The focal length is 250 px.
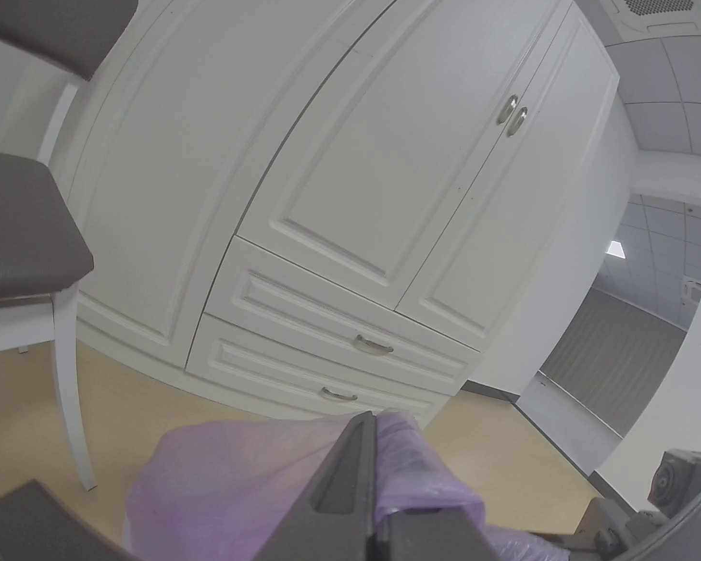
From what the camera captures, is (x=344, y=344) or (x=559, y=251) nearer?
(x=344, y=344)

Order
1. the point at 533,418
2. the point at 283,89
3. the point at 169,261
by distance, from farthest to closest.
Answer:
the point at 533,418, the point at 169,261, the point at 283,89

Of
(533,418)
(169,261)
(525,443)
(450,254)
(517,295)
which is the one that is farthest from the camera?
(533,418)

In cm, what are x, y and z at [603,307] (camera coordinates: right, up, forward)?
(612.0, -61.8, 422.7)

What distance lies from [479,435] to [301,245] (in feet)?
4.371

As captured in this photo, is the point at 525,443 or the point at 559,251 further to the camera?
the point at 559,251

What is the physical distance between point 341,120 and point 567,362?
7130 mm

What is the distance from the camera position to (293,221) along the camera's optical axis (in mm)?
489

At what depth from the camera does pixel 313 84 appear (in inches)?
15.97

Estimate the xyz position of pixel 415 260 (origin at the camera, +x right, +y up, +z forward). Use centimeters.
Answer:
(15.1, 4.8, 57.3)

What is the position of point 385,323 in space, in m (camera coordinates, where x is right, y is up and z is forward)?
(0.086, -0.107, 0.604)

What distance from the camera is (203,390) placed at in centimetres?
57.1

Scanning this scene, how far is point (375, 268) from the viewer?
559mm

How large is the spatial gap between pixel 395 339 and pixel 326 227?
1.088ft

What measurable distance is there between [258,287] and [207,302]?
0.385 ft

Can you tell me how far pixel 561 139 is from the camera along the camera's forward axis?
1.779 feet

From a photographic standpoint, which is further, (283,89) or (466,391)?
(466,391)

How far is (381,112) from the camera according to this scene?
449 mm

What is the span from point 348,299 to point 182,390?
509 millimetres

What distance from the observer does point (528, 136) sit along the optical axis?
522 millimetres

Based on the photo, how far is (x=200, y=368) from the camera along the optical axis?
1.789 feet

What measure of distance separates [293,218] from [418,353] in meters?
0.476

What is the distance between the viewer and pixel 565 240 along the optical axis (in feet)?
4.588
